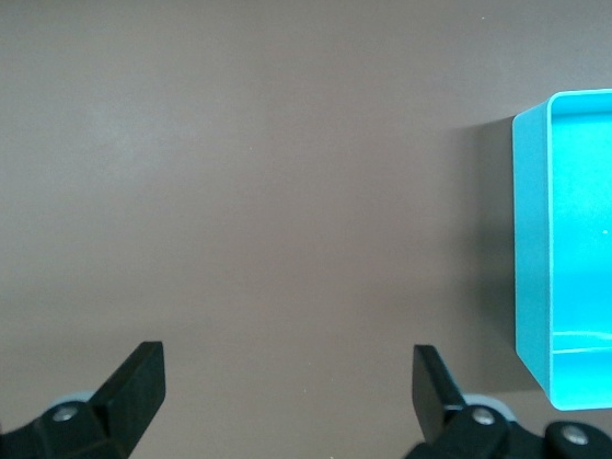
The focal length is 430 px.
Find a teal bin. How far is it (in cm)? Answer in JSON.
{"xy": [591, 148], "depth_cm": 50.6}
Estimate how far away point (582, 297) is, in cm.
51.8
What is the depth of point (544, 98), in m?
0.504
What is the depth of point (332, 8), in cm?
50.0
